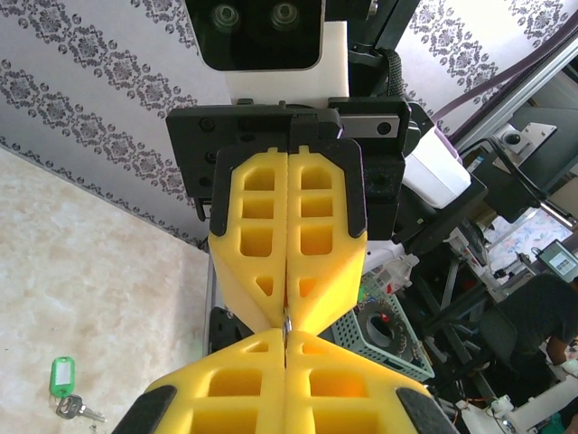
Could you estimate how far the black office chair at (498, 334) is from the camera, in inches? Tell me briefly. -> Roughly 102.8 in.
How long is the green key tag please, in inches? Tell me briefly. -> 1.8 in or so.
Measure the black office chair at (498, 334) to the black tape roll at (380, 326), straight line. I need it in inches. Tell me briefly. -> Close to 89.1 in.
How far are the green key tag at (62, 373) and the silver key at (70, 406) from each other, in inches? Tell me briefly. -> Roughly 1.5 in.
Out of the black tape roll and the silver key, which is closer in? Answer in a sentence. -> The nearer one is the silver key.
